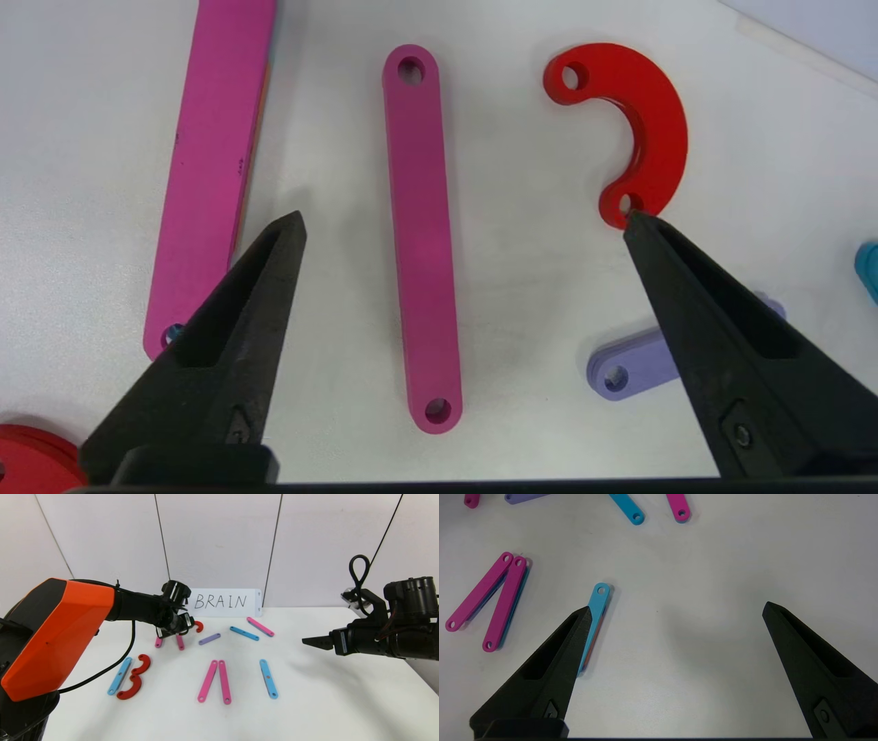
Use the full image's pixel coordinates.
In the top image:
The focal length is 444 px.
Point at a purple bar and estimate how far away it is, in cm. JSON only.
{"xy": [632, 368], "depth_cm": 16.6}
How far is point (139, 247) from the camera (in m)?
0.135
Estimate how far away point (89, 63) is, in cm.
13.1
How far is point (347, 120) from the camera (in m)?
0.147
